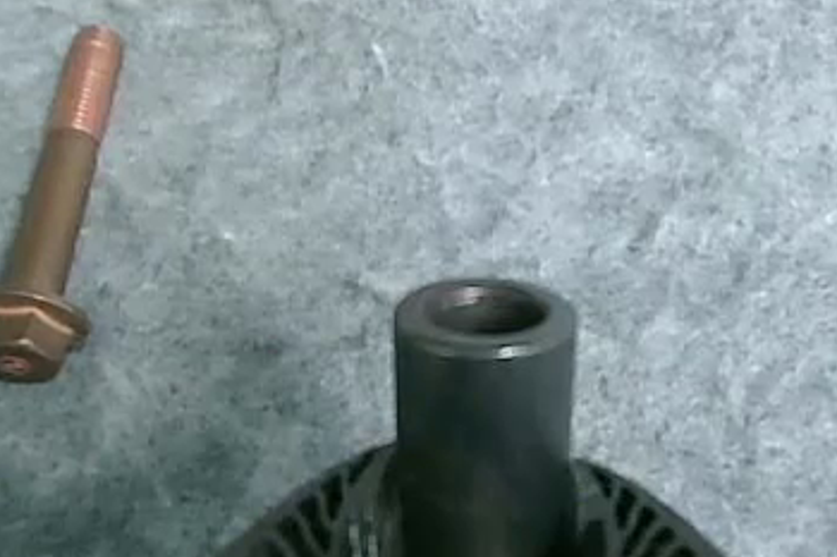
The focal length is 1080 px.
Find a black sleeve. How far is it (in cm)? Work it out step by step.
Pixel: (484, 424)
Edges: (400, 461), (570, 461)
Apparent span = 570 - 400 = 170 px
True span: about 1.9 cm
Depth = focal length * true span / apparent span = 1080 * 1.9 / 170 = 12.1 cm
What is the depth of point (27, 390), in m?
0.18
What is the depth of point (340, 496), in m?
0.12
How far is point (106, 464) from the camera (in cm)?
17.5
